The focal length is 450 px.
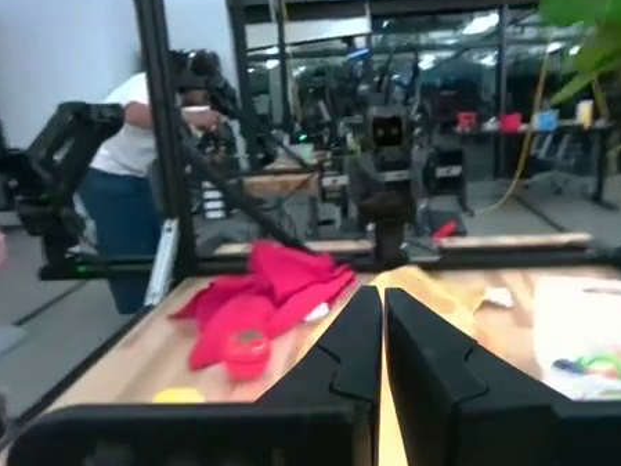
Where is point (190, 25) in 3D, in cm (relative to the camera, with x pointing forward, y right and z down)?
(354.4, -92.2, -160.3)

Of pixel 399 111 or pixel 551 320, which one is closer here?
pixel 551 320

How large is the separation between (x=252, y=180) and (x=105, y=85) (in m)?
2.329

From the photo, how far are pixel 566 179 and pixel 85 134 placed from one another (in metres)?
4.599

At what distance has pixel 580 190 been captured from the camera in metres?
4.441

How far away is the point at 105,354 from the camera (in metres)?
0.584

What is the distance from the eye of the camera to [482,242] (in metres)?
0.832

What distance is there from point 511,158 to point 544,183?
55.9cm

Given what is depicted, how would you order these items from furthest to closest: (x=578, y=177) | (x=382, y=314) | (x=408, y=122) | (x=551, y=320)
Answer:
1. (x=578, y=177)
2. (x=408, y=122)
3. (x=551, y=320)
4. (x=382, y=314)

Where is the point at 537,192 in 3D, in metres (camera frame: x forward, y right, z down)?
(4.497, 2.359, -0.417)

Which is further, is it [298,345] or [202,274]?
[202,274]

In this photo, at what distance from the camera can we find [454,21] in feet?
13.254

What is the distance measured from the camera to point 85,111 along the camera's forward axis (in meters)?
0.831

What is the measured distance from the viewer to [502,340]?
1.717 ft

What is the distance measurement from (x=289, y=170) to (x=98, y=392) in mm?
1514

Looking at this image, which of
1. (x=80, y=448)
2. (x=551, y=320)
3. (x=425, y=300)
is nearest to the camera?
(x=80, y=448)

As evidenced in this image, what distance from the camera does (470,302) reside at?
2.019 feet

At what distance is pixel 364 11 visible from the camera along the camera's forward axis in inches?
158.38

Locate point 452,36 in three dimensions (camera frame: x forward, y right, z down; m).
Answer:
(4.068, 1.326, -1.827)

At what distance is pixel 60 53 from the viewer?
11.718 ft

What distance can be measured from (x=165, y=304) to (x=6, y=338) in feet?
0.654

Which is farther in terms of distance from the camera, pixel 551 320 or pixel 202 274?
pixel 202 274

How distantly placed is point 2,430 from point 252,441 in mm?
506
